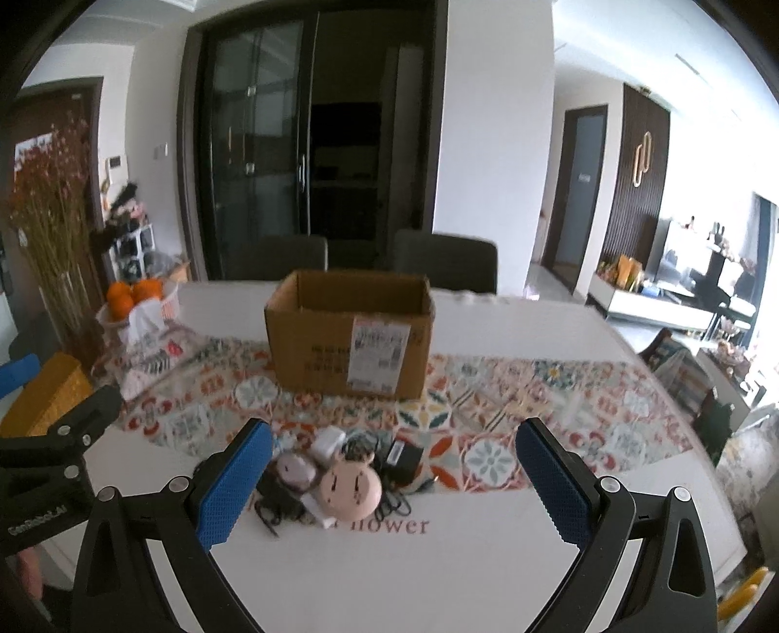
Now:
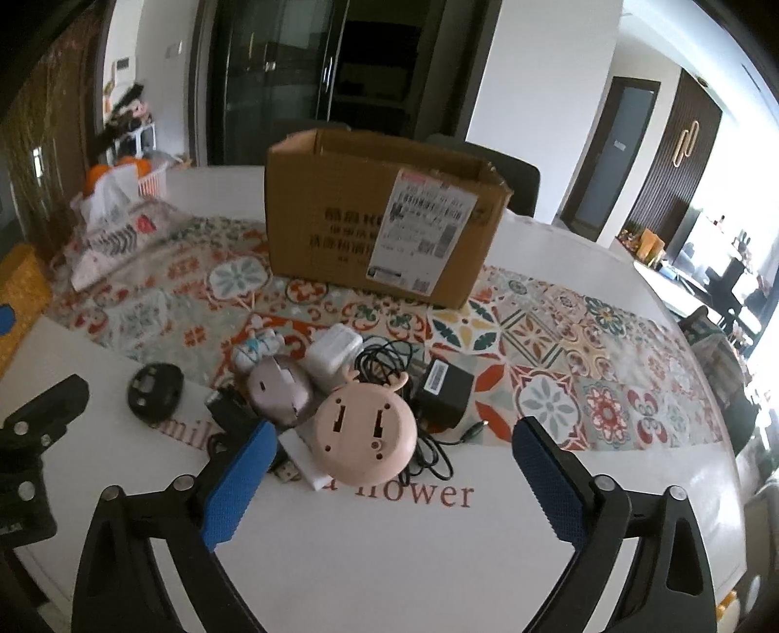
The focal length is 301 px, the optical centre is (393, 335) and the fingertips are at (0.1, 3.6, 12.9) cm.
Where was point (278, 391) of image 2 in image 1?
[296, 470]
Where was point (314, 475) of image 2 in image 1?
[323, 518]
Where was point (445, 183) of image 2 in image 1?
[386, 321]
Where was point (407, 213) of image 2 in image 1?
[365, 344]
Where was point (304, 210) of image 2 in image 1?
[297, 348]
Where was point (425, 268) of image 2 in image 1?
[386, 377]
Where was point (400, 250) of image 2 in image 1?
[367, 367]
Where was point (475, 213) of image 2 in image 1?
[411, 336]
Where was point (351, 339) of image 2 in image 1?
[338, 435]
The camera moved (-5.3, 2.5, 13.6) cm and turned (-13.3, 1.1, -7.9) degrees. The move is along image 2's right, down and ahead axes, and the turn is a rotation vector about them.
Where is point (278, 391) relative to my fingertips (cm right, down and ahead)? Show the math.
In image 1: (296, 470)
Lens distortion: too large to triangulate
Estimated depth ≈ 20.8 cm
Right of the camera ≈ -8.5 cm
Down from the camera ≈ 4.1 cm
From the fingertips = (right, down, depth) - fingertips = (-8.5, 4.1, 20.8) - (0.1, 3.6, 12.9) = (-8.6, 0.5, 7.9) cm
If I closed now, would that point be between the fingertips? no
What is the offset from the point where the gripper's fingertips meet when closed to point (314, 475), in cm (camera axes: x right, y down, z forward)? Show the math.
In image 1: (323, 518)
Lens distortion: too large to triangulate
Estimated depth ≈ 18.4 cm
Right of the camera ≈ -5.4 cm
Down from the camera ≈ 9.5 cm
From the fingertips = (right, down, depth) - fingertips = (-5.4, 9.5, 18.4) - (0.1, 3.6, 12.9) = (-5.5, 5.9, 5.5) cm
If I closed now, would that point be between the fingertips? no
